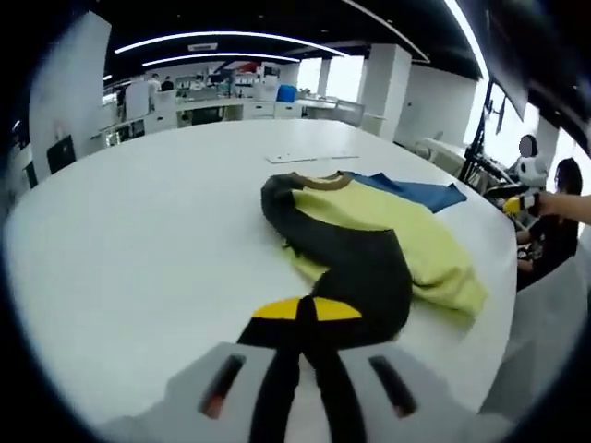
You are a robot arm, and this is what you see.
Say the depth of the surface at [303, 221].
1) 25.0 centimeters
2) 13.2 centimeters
1) 25.0 centimeters
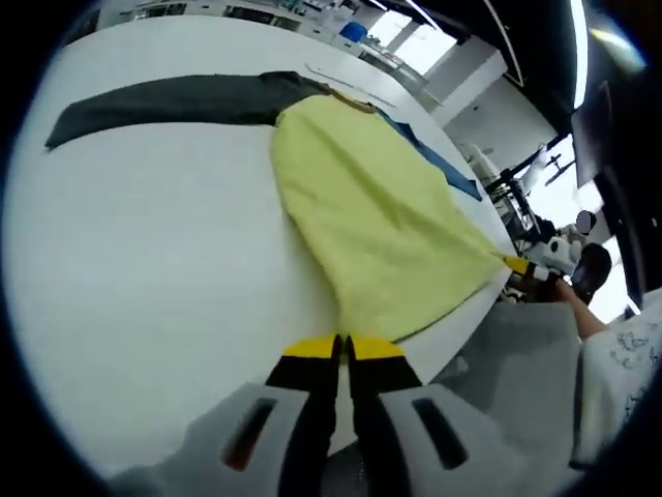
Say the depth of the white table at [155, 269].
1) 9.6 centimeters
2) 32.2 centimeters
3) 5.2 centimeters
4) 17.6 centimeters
1) 9.6 centimeters
